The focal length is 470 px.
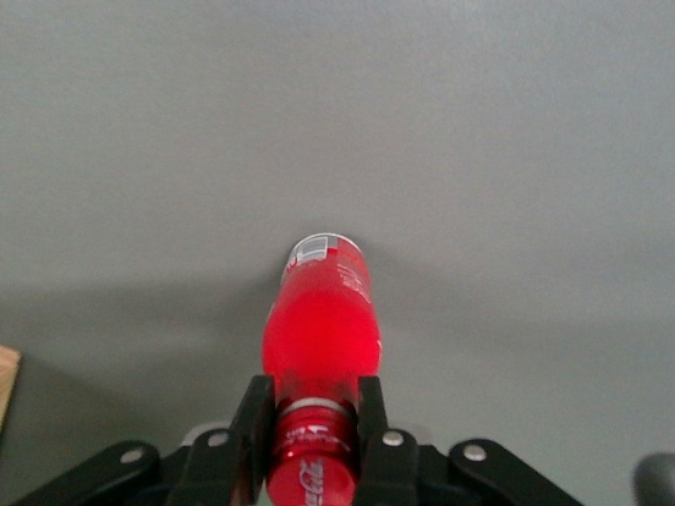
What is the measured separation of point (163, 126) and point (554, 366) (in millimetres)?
320

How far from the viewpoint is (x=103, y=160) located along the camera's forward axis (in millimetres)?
294

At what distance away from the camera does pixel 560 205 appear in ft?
1.03

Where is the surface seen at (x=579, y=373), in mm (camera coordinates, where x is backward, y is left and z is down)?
(-352, -181, 90)

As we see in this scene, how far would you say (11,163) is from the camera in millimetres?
293

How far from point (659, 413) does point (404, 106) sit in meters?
0.31

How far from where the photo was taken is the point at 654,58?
11.43 inches

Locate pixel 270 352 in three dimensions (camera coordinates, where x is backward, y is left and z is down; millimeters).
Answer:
(-170, 24, 36)

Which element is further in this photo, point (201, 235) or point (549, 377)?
point (549, 377)

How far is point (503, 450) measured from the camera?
0.10 meters

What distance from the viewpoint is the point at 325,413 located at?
127 mm

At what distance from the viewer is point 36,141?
0.29m

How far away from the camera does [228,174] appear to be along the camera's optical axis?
0.30 meters

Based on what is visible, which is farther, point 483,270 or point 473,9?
point 483,270

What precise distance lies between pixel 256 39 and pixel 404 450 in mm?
252

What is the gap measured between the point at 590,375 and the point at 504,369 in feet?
0.22

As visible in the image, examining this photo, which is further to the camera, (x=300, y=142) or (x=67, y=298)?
(x=67, y=298)

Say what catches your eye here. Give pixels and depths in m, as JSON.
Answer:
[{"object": "coke bottle", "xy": [317, 350], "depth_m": 0.159}]
